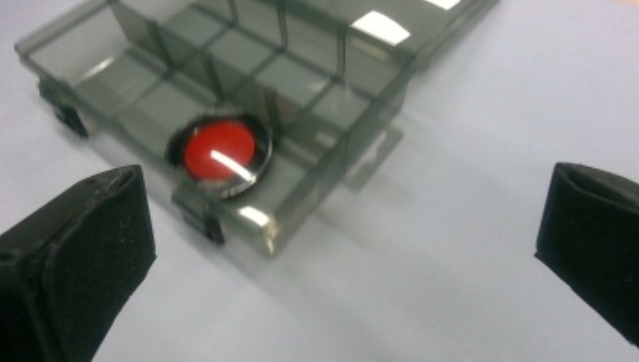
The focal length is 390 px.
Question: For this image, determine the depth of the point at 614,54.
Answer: Roughly 25.8 cm.

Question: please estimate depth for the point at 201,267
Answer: Roughly 19.4 cm.

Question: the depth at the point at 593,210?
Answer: Roughly 7.2 cm.

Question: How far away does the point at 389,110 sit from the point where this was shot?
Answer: Roughly 21.4 cm.

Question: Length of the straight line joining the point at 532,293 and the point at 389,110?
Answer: Roughly 11.4 cm.

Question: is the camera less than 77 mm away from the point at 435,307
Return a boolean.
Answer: False

